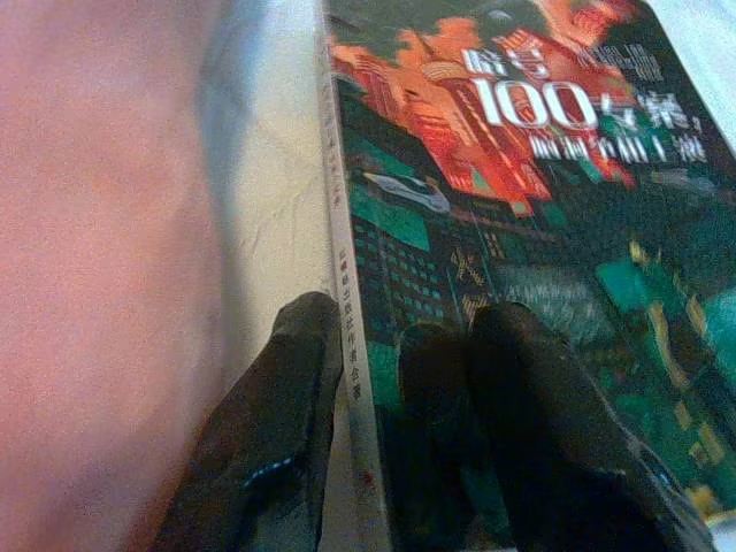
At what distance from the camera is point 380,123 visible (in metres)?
0.140

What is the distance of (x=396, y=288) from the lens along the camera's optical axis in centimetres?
11.1

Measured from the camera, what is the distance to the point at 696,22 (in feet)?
0.625

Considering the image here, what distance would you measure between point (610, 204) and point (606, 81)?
0.185 feet

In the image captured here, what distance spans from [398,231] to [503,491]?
0.218 ft

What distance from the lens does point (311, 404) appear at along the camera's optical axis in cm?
6.5

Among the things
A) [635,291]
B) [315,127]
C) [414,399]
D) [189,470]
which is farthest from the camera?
[315,127]

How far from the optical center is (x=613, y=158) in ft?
0.481

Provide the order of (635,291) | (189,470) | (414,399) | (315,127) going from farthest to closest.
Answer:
1. (315,127)
2. (635,291)
3. (414,399)
4. (189,470)

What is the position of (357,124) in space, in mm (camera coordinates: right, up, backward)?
(-5, 45, -139)

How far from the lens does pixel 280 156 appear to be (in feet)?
0.521

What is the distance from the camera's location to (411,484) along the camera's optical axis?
8.4cm

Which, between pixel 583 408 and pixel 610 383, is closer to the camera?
pixel 583 408

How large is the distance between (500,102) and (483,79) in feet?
0.037

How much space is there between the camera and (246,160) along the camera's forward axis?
0.520 ft

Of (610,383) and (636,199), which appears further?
(636,199)

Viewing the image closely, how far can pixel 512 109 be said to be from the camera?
152 mm

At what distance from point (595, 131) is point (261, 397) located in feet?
0.458

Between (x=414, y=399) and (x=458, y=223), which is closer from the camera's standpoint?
(x=414, y=399)

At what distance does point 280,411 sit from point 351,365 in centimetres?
3.7

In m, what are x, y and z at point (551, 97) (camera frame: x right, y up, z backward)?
(0.060, 0.061, -0.157)

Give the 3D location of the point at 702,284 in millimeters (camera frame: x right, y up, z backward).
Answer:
(88, -2, -124)

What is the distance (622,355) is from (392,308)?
0.190 ft
